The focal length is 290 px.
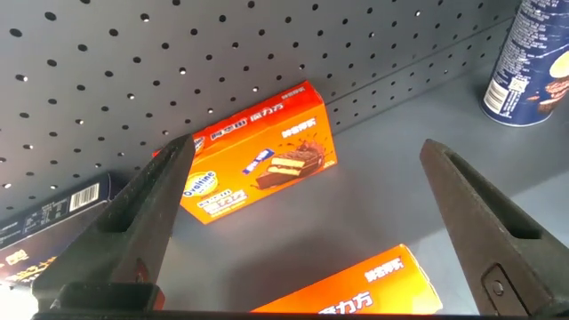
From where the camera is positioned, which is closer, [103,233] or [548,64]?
[103,233]

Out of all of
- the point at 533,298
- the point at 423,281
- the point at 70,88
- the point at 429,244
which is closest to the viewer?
the point at 533,298

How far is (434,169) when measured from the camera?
112 mm

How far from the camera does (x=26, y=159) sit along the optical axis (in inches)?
9.28

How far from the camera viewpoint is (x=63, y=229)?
0.263 metres

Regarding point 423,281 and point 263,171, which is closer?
point 423,281

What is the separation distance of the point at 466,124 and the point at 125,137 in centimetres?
35.8

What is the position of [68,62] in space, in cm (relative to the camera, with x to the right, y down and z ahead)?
(-14.8, -7.0, 19.7)

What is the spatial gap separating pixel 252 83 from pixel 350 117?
0.145 m

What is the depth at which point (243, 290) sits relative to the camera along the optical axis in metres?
0.292

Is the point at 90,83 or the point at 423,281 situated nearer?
the point at 423,281

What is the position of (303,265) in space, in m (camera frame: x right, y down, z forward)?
(0.020, 0.100, 0.290)

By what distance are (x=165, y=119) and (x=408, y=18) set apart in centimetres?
25.0

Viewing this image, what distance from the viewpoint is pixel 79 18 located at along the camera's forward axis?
0.594 feet

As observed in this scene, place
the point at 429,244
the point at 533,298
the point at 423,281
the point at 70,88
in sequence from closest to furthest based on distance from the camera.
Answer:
the point at 533,298, the point at 423,281, the point at 70,88, the point at 429,244

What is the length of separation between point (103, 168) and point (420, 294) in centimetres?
27.8

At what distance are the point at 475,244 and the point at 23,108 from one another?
282 mm

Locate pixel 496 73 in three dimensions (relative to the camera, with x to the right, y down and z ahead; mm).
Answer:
(219, -94, 296)

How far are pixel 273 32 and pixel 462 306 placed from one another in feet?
0.900

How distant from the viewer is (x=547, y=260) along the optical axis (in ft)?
0.232

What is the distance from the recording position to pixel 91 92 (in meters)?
0.217

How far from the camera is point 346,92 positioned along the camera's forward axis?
0.325 meters

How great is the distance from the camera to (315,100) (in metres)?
0.273
